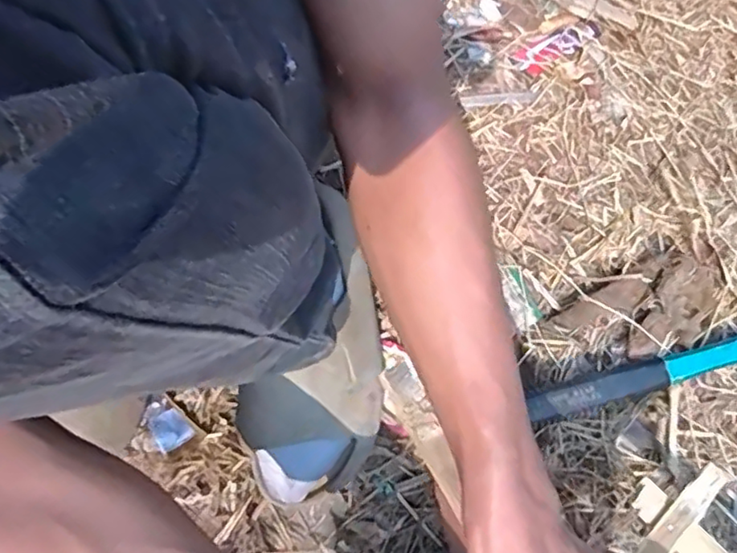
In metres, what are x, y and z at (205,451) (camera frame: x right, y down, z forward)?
(-0.131, 0.147, 0.535)

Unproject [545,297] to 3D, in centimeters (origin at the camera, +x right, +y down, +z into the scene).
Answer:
(16.1, 1.9, 52.6)

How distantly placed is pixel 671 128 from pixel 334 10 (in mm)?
411

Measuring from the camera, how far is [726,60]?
22.49 inches

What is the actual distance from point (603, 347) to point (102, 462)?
1.239 feet

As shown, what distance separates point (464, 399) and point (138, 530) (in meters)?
0.16

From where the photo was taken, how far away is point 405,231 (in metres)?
0.31

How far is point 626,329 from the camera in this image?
50.6cm

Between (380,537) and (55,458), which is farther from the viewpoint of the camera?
(380,537)

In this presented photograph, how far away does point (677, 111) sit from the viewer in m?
0.55

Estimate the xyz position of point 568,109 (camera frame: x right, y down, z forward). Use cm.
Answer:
(18.9, -15.7, 54.8)

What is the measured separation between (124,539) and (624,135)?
496 mm

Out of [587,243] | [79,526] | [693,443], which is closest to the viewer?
[79,526]

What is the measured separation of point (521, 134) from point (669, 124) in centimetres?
14.6

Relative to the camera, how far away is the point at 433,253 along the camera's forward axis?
30.6 centimetres

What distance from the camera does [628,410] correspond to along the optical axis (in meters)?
0.48

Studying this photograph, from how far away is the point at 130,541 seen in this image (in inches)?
11.79

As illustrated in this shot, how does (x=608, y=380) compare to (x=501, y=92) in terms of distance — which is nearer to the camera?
(x=608, y=380)

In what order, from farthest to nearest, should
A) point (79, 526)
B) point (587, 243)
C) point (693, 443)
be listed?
point (587, 243) → point (693, 443) → point (79, 526)

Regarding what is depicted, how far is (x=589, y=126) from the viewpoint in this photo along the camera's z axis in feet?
1.78

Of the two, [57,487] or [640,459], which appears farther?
[640,459]

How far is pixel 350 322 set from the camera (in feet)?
1.66

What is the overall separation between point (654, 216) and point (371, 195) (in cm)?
32.2
